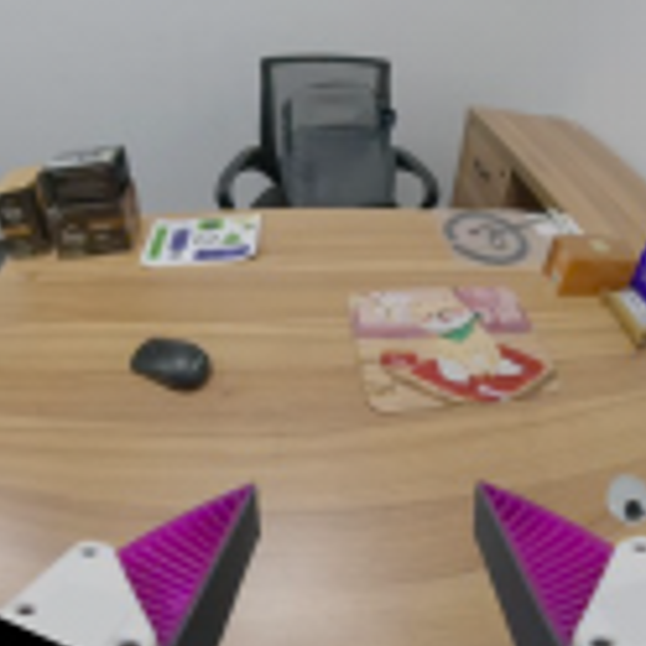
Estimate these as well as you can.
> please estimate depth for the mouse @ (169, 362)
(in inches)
20.5
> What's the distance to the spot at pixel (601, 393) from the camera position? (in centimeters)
52.6
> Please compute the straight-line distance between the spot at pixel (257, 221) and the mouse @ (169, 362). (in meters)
0.357
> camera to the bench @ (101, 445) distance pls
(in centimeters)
46.0
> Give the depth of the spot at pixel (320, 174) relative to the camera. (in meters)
1.275
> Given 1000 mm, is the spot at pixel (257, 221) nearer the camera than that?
yes
